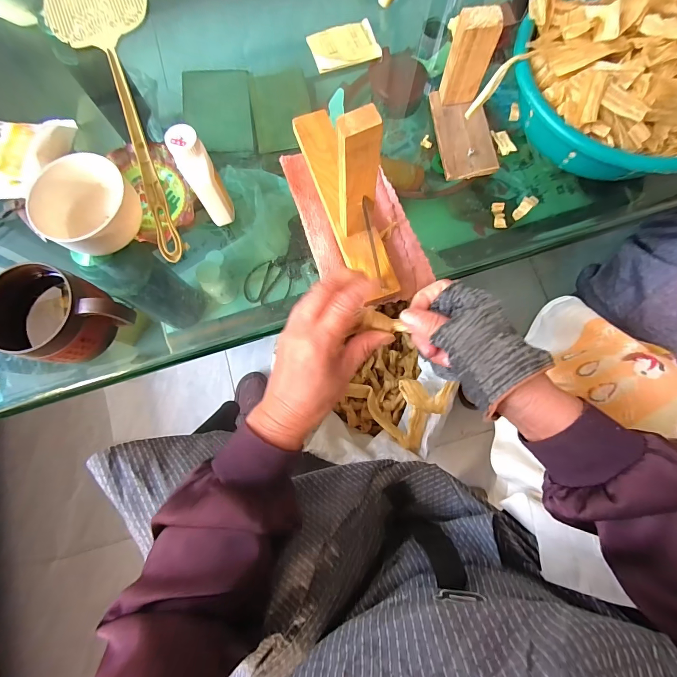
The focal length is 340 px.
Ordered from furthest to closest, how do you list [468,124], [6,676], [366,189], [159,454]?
[6,676]
[468,124]
[159,454]
[366,189]

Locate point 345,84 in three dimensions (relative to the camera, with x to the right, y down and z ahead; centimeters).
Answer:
(1.5, -61.3, 80.5)

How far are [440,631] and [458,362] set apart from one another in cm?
16.9

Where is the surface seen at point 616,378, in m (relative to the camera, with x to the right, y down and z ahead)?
(0.286, 0.040, 0.361)

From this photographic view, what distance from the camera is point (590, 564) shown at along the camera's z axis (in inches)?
13.11

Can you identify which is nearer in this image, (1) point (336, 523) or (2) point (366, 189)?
(2) point (366, 189)

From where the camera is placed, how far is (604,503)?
23.8 centimetres

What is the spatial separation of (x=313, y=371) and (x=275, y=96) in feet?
2.50

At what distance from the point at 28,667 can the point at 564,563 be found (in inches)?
40.55

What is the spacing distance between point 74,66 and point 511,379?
84.2 centimetres

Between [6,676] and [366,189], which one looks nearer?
[366,189]

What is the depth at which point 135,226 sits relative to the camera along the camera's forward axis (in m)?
0.41

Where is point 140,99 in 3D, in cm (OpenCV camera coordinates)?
(-42.8, -51.6, 70.5)

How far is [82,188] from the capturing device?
16.49 inches

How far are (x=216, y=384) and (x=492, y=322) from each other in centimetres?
72.5

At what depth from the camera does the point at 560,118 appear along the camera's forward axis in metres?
0.36

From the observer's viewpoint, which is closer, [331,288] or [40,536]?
[331,288]

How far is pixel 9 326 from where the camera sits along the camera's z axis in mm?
342

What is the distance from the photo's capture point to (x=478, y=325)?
0.26m

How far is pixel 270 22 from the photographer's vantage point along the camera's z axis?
101.4 centimetres

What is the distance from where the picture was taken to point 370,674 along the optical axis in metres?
0.20

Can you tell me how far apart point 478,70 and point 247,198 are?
18.13 inches

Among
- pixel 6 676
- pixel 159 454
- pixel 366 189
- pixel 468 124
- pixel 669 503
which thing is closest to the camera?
pixel 669 503
